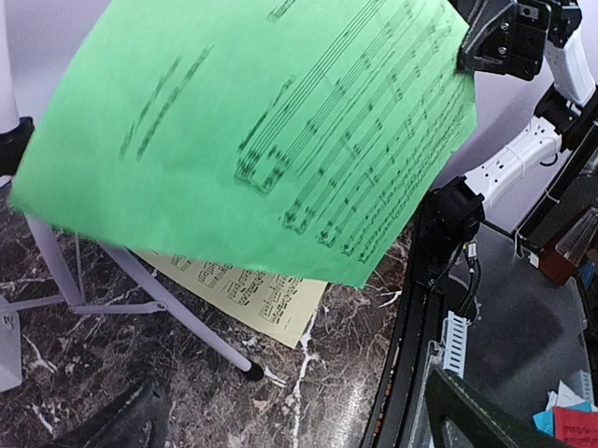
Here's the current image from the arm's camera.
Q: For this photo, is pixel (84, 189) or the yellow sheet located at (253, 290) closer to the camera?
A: Pixel (84, 189) is closer to the camera.
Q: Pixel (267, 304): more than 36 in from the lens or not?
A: no
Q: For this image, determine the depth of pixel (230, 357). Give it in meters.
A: The camera is 0.299 m from pixel (230, 357).
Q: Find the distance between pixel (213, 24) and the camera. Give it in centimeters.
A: The camera is 7.6 cm from pixel (213, 24).
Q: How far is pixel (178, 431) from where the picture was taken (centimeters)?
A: About 27.1 cm from the camera.
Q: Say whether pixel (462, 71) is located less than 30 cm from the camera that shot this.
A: yes
